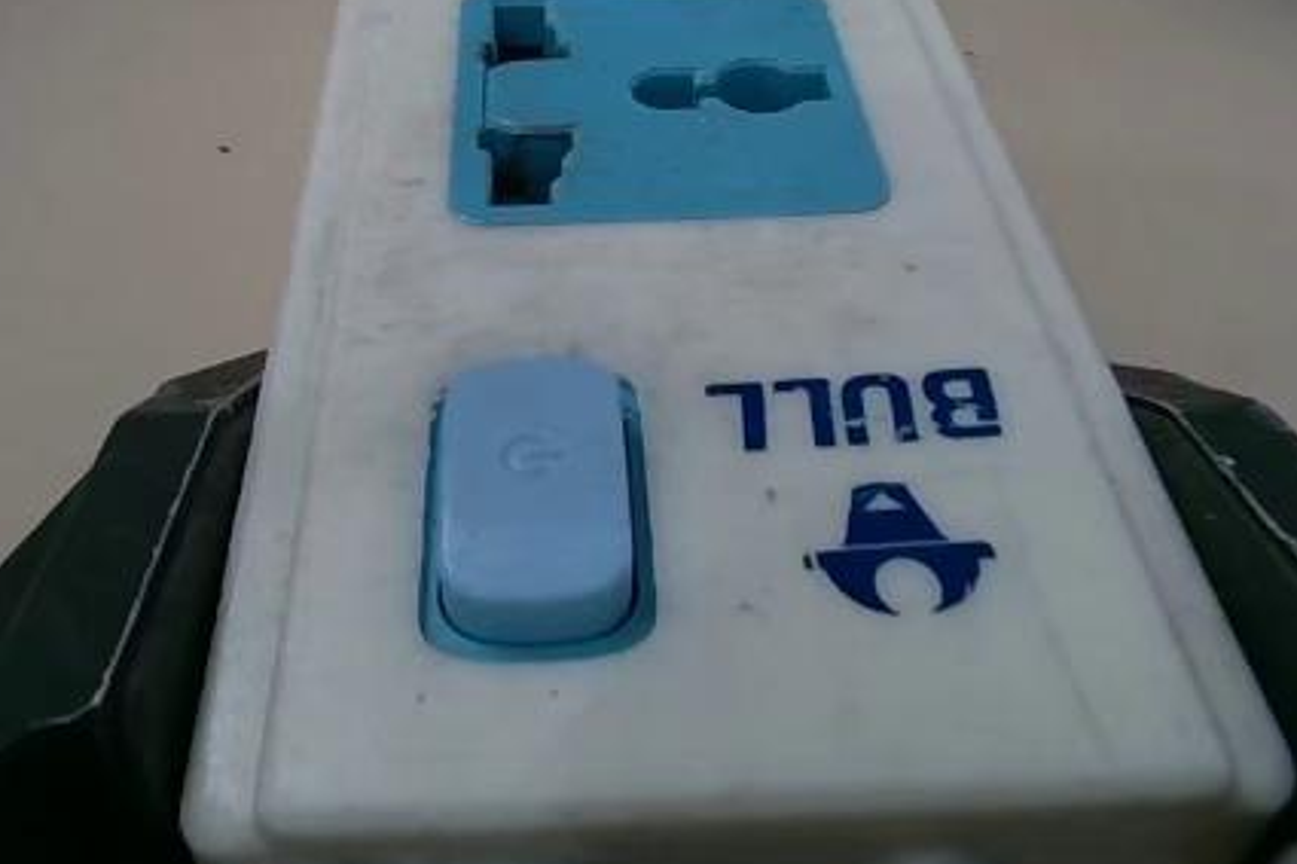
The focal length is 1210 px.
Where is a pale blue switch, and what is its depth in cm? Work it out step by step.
Location: (532, 496)
Edges: (537, 358), (537, 657)
Size in the image = 657 - 358 = 299 px
True size ≈ 1.7 cm
Distance = focal length · true size / size in the image = 1210 · 1.7 / 299 = 6.9 cm
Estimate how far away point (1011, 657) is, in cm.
6.1
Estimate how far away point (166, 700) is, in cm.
6.1
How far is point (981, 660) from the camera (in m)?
0.061
